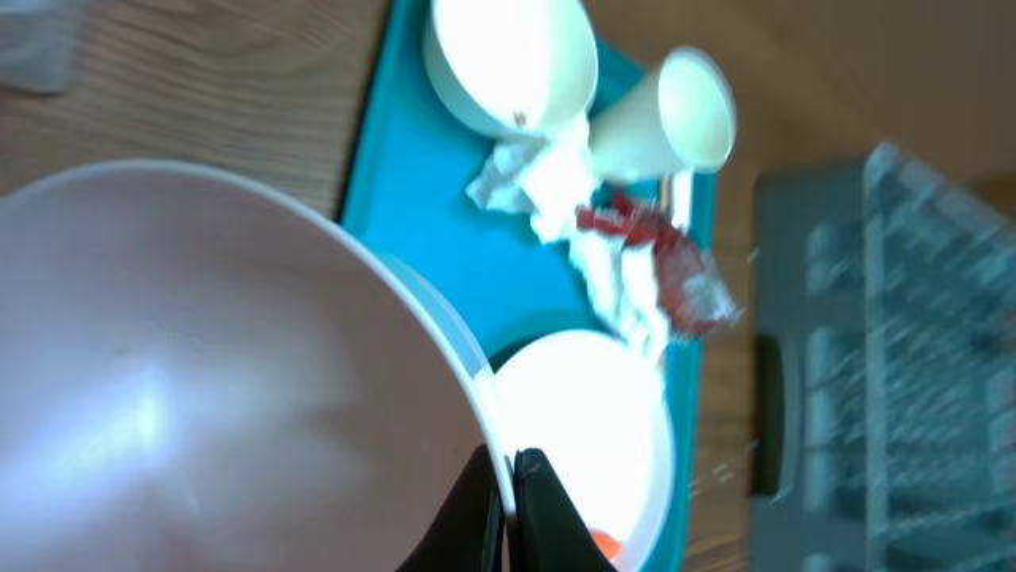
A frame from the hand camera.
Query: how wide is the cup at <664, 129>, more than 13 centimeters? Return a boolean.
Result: False
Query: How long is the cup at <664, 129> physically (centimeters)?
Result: close to 9.8 centimeters
